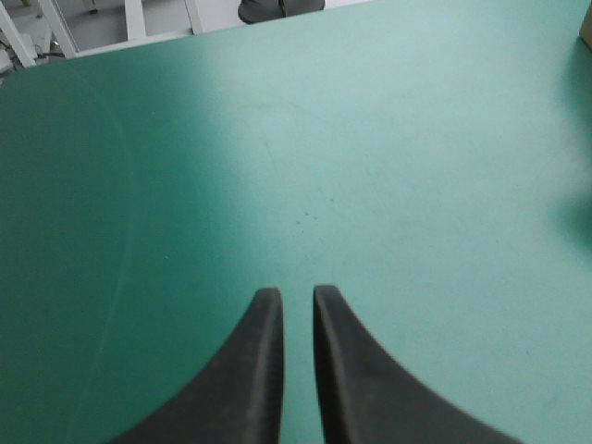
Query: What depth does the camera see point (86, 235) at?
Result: roughly 44.3 cm
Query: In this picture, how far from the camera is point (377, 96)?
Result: roughly 55.1 cm
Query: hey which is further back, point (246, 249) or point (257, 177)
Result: point (257, 177)
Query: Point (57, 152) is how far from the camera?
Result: roughly 54.2 cm
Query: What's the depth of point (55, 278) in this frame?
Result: roughly 41.2 cm
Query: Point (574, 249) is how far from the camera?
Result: roughly 37.4 cm
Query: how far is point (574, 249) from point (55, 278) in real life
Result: roughly 44.3 cm
